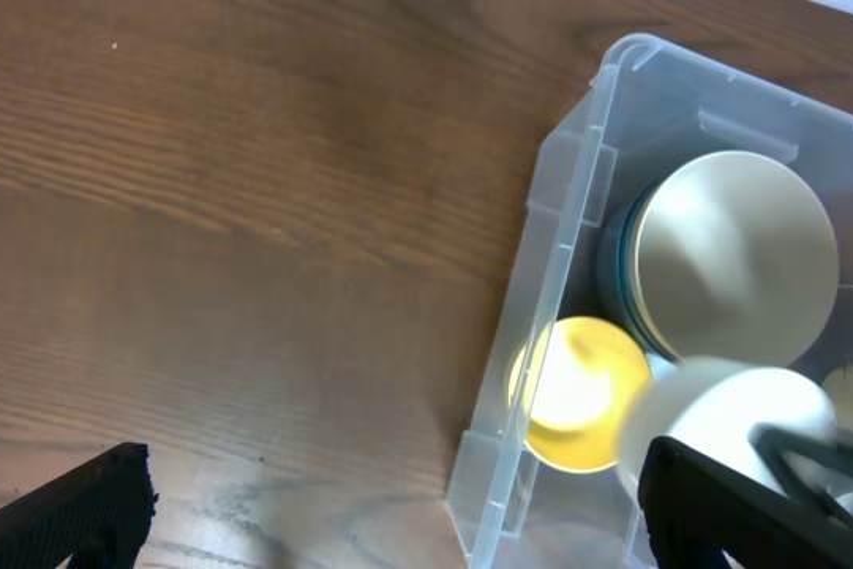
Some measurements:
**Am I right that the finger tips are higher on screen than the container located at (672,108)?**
No.

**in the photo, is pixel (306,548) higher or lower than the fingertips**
Lower.

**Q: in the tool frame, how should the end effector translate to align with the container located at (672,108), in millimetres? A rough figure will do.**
Right 219 mm / up 23 mm.

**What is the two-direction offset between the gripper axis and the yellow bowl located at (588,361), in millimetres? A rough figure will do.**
Right 169 mm / down 170 mm.

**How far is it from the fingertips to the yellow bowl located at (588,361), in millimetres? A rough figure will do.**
370 mm.

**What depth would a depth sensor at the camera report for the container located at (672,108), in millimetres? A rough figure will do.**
386 mm.

